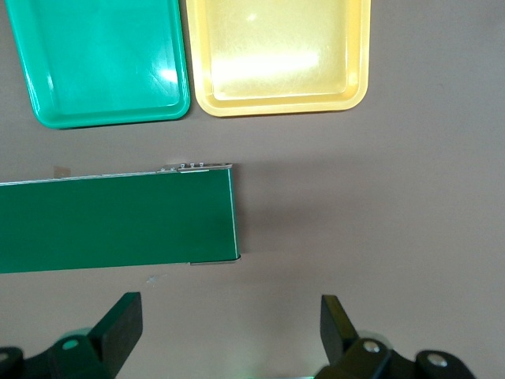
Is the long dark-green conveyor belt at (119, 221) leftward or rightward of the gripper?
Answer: Left, no doubt.
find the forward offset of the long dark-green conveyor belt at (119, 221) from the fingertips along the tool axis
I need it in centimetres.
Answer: Estimated 31.6 centimetres.
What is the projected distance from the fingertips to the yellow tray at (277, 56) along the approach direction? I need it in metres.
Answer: Estimated 0.345 metres.
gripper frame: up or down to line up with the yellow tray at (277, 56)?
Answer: Move the gripper up.
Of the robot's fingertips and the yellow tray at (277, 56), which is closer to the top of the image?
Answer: The yellow tray at (277, 56) is closer to the top edge than the robot's fingertips.
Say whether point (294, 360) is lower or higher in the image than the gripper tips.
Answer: Point (294, 360) is lower in the image.
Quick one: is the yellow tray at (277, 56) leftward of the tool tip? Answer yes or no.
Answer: no
